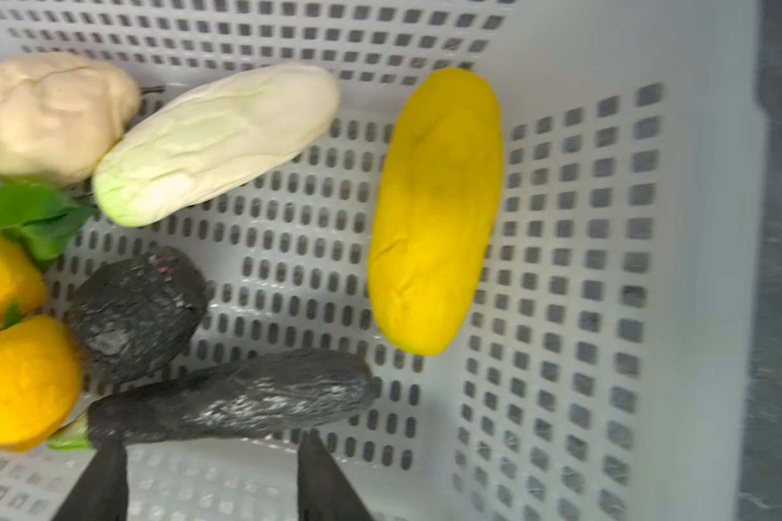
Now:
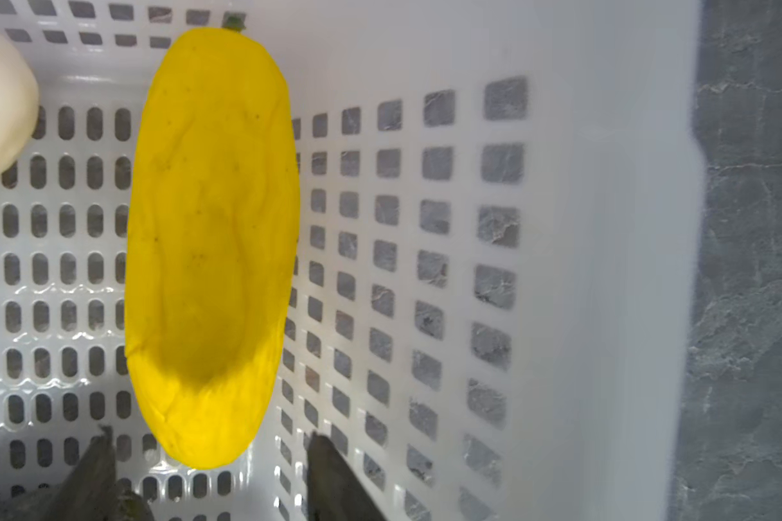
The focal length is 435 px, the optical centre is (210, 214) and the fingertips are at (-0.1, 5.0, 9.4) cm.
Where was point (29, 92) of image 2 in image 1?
[339, 100]
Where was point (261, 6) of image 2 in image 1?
[486, 58]
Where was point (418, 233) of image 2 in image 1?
[591, 180]
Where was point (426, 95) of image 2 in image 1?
[599, 101]
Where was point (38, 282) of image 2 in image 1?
[304, 223]
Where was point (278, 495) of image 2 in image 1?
[461, 402]
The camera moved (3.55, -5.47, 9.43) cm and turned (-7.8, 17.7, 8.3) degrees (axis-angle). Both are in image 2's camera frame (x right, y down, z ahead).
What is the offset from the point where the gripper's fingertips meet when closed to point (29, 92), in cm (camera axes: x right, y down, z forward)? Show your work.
Match in image 1: (339, 100)
Lens distortion: small
Without the rotation = (339, 100) rotated by (7.8, -17.7, -8.3) degrees = (182, 31)
Shift in x = 182 - 29 = 153 px
Pixels from centre = 182 - 210 = -28 px
Depth = (focal length * move right - pixels from centre * move ahead) / shift = (435 * 3.55 - (-28) * 9.43) / 153 = (1544.25 - (-264.04)) / 153 = 1808.29 / 153 = 11.8 cm
Right of the camera: about -4.9 cm
Down from the camera: about -3.1 cm
From the fingertips = (right, down, depth) - fingertips = (-4.9, -3.1, 11.8) - (-0.1, 5.0, 9.4) = (-4.8, -8.1, 2.4) cm
Would closing now pinch that exact spot? no
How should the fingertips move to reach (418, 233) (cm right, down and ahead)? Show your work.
Match in image 1: (591, 180)
Lens distortion: small
Without the rotation = (591, 180) rotated by (7.8, -17.7, -8.3) degrees = (395, 93)
Shift in y = 93 - 233 = -140 px
Pixels from centre = 93 - 214 = -121 px
Depth = (focal length * move down - pixels from centre * move ahead) / shift = (435 * (-5.47) - (-121) * 9.43) / (-140) = (-2379.45 - (-1141.03)) / (-140) = -1238.42 / (-140) = 8.8 cm
Right of the camera = (x - centre x) * depth / focal length = (418 - 210) * 8.8 / 435 = 4.2 cm
Down from the camera = (y - centre y) * depth / focal length = (233 - 214) * 8.8 / 435 = 0.4 cm
From the fingertips = (right, down, depth) - fingertips = (4.2, 0.4, 8.8) - (-0.1, 5.0, 9.4) = (4.3, -4.6, -0.6) cm
Would closing now pinch that exact spot? no
